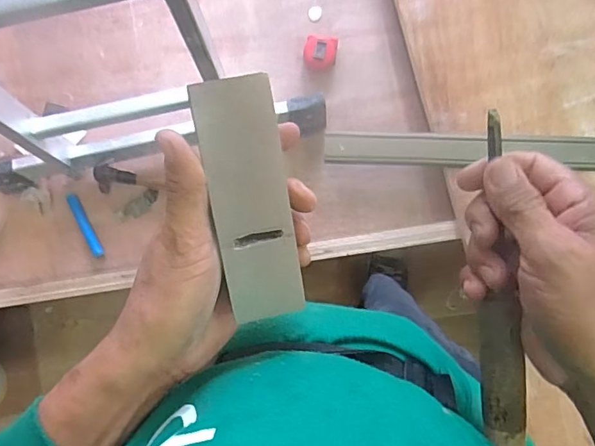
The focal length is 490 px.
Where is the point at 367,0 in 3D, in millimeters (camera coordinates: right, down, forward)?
(138, -445, 994)

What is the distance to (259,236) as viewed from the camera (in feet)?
0.958

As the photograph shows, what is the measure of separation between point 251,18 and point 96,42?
0.325m

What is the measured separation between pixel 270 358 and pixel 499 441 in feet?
0.535

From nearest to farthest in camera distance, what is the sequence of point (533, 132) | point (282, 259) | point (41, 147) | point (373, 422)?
point (373, 422), point (282, 259), point (41, 147), point (533, 132)

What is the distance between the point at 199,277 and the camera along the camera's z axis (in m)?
0.273

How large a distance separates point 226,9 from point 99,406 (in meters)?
0.894

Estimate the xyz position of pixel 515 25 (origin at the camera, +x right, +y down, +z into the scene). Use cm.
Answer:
(40.7, -36.9, 94.3)

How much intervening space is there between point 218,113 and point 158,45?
0.832 metres

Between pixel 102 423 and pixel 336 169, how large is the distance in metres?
0.780

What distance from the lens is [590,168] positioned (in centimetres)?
91.4

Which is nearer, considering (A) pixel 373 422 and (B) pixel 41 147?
(A) pixel 373 422

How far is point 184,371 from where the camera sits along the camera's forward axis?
0.303 m

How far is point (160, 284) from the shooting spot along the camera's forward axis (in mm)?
276

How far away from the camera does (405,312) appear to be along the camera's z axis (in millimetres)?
654

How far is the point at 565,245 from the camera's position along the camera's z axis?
266 millimetres

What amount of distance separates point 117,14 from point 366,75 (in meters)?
0.527

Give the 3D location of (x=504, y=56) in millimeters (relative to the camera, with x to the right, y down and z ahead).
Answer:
(385, -311, 941)

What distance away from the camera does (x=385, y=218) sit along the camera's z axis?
1010 mm

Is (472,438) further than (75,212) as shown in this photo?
No

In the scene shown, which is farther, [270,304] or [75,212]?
[75,212]

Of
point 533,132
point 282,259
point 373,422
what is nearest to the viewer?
point 373,422

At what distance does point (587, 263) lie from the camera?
0.857ft
